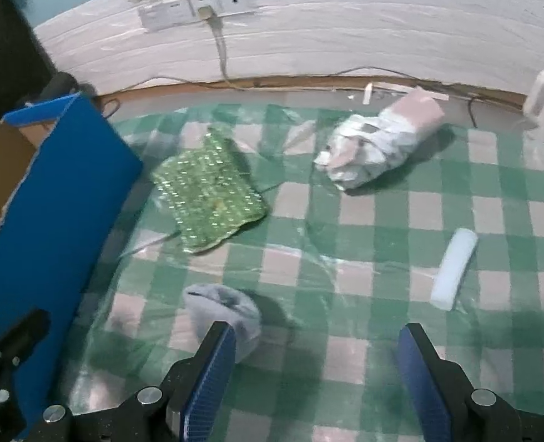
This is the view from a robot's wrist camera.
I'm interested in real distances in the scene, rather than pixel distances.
Point 332,282 lies at a distance from point 507,75 of about 83.0 centimeters.
Straight-line distance, point 218,122 to point 532,402: 38.5 centimeters.
Point 532,402 lies at roughly 17.3 centimeters from the camera.
Between point 285,283 and point 507,75, the one that comes first in depth is point 285,283.
Point 76,406 is at a depth of 22.6 centimeters.
Looking at point 218,122 and point 182,247, the one further back is point 218,122.
From the lens, point 332,282 is about 26.0 centimeters away.
